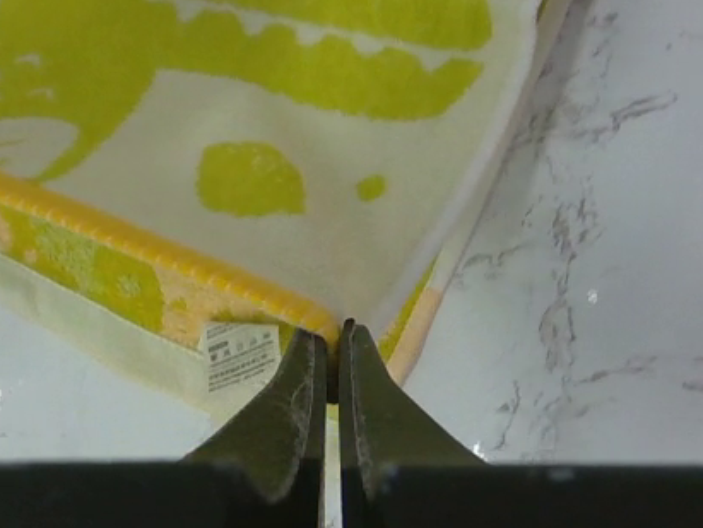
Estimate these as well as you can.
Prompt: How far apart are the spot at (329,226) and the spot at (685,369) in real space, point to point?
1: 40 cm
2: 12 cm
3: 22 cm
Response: 2

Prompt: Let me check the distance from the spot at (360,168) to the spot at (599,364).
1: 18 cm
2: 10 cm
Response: 2

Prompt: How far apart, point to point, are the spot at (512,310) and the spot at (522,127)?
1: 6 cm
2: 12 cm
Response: 1

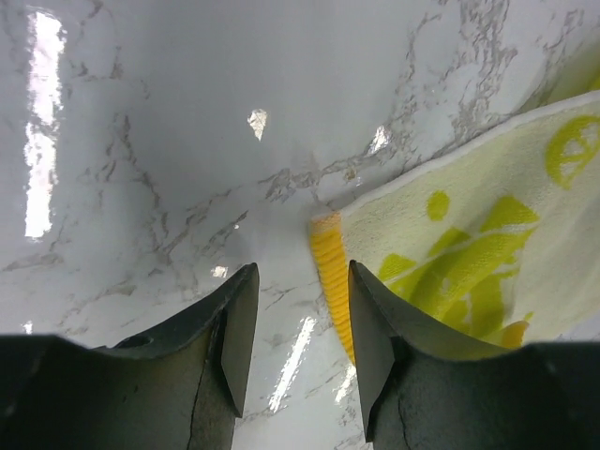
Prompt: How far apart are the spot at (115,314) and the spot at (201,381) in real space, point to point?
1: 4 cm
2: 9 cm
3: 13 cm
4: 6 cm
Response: 2

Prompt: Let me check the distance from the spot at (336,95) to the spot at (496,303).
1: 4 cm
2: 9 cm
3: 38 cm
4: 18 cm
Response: 4

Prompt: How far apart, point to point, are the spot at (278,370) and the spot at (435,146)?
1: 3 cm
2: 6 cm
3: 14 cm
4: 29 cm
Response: 3

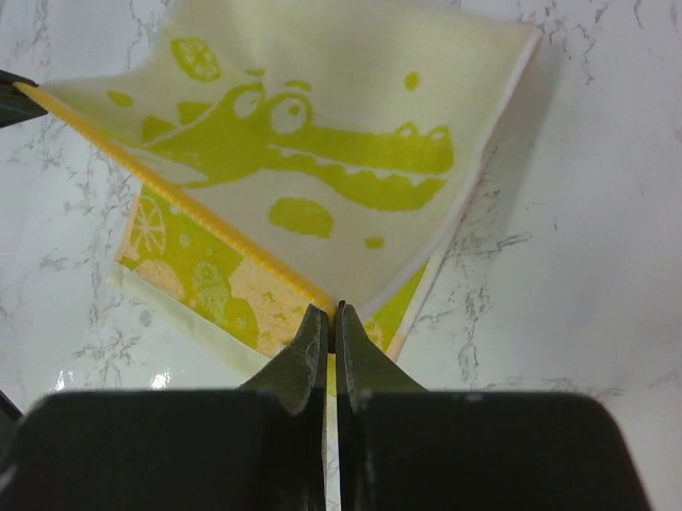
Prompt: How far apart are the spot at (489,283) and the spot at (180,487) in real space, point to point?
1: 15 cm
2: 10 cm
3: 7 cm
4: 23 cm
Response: 4

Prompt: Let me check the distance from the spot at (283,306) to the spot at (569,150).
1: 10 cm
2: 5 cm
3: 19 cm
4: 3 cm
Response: 3

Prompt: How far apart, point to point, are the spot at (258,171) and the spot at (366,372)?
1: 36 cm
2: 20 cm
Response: 2

